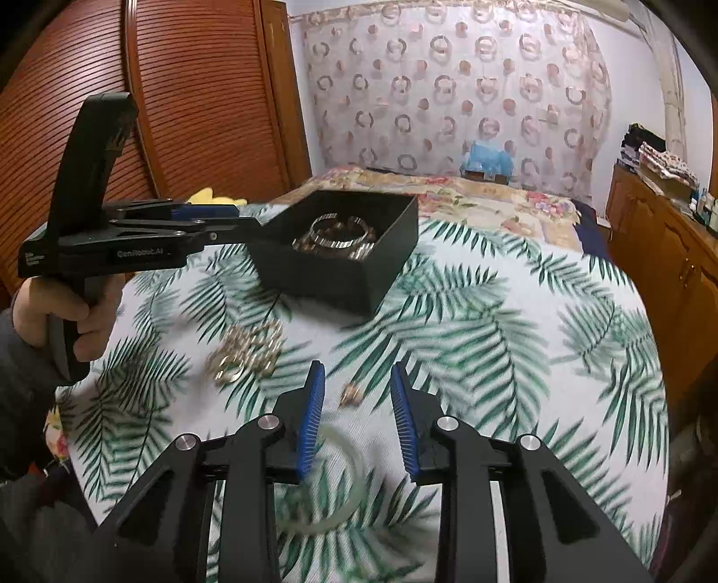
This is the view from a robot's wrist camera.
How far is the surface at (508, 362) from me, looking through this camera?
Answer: Depth: 17.3 centimeters.
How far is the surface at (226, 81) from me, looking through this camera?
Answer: Depth: 81.1 centimeters.
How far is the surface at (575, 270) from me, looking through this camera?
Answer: Depth: 23.2 centimeters.
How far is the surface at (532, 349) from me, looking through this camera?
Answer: Depth: 17.6 centimeters.
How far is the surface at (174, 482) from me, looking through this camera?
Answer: Depth: 4.7 centimeters.
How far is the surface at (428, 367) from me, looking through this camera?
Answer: Depth: 18.3 centimeters.
